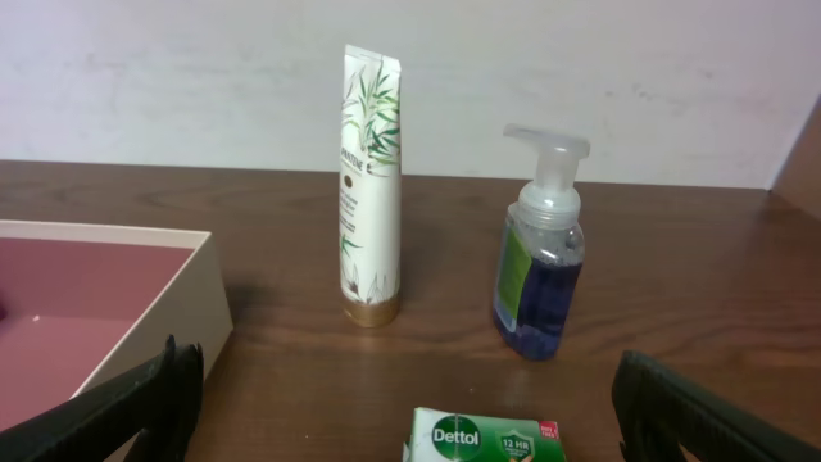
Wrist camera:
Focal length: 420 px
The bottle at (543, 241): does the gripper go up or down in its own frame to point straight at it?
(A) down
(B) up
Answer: A
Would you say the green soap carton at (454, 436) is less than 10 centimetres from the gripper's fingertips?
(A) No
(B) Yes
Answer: A
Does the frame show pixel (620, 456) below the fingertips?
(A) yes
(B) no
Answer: A
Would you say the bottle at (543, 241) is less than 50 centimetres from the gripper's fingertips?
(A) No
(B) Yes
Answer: B
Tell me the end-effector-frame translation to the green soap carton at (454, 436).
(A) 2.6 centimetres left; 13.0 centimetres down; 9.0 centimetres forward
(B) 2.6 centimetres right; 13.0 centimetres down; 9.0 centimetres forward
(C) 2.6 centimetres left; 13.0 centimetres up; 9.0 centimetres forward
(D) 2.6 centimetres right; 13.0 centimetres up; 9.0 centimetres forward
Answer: B
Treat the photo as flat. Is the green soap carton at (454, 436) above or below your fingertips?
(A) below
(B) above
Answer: A
